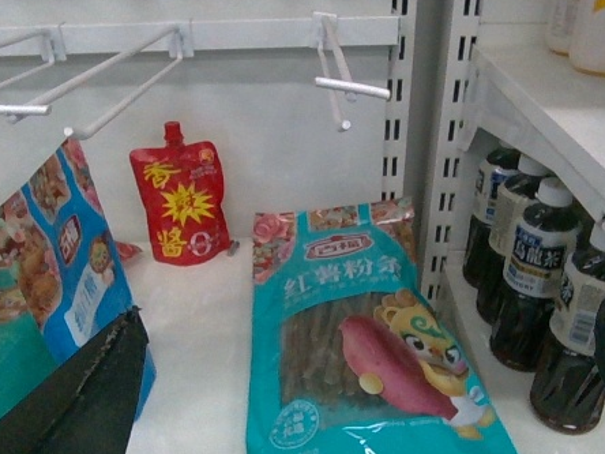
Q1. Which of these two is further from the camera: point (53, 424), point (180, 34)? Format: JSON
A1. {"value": "point (180, 34)"}

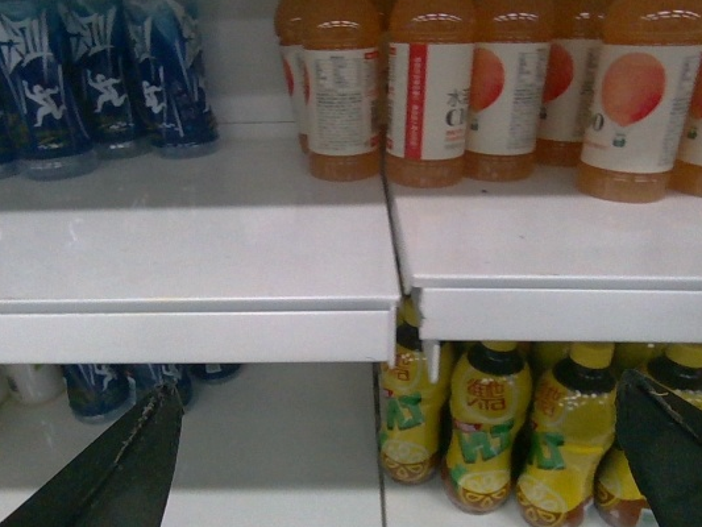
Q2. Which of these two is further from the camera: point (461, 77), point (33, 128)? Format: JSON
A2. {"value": "point (33, 128)"}

